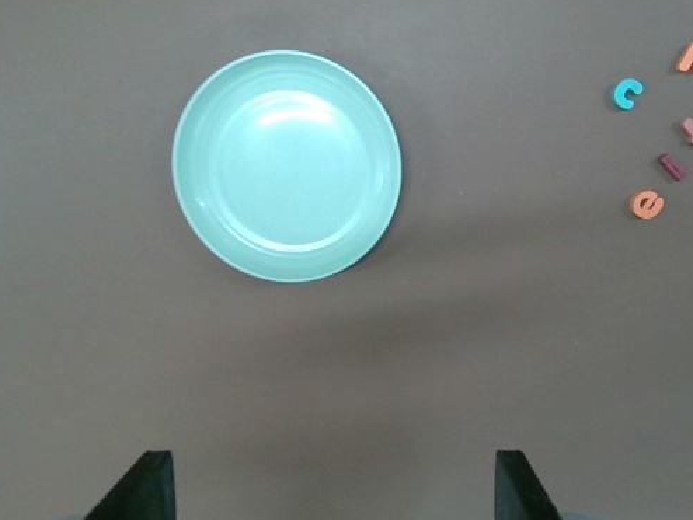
Less than 40 inches between the lens and pixel 505,261?
A: Yes B: No
A
Please report the distance between the lens and pixel 124,240.
A: 20.3 inches B: 14.0 inches C: 29.5 inches
A
From where this photo was taken, how far away is pixel 176,377?
A: 8.5 inches B: 21.4 inches C: 13.5 inches D: 34.1 inches
B
Estimate how far from the lens pixel 640,281 is.
A: 19.6 inches B: 39.4 inches
A
